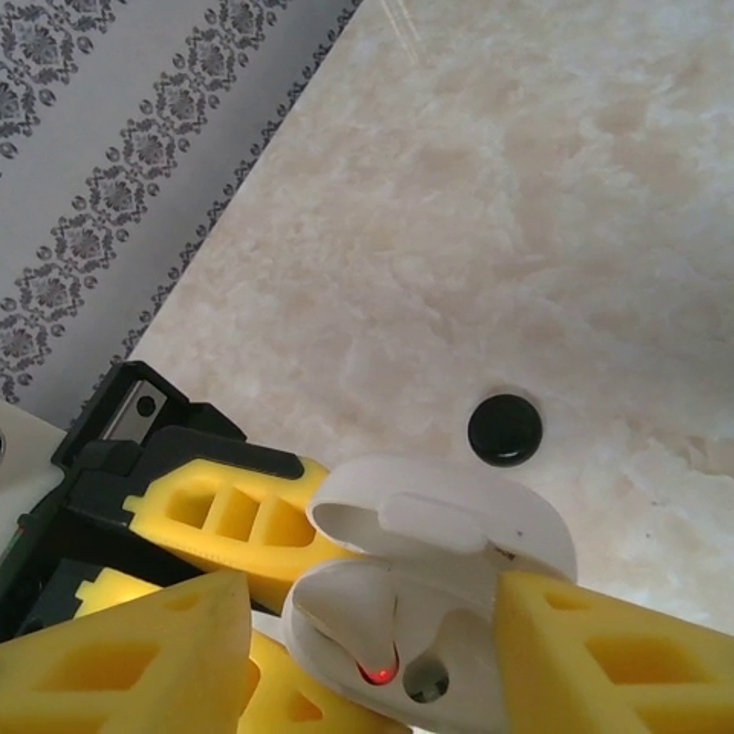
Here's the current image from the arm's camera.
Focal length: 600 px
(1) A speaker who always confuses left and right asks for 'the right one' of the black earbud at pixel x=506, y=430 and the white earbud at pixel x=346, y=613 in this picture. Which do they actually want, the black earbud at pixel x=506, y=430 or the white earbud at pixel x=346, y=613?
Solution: the white earbud
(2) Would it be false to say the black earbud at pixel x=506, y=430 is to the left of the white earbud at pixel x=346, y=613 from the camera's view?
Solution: yes
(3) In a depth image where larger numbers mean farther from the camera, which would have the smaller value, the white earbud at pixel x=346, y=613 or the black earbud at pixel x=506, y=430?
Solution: the white earbud
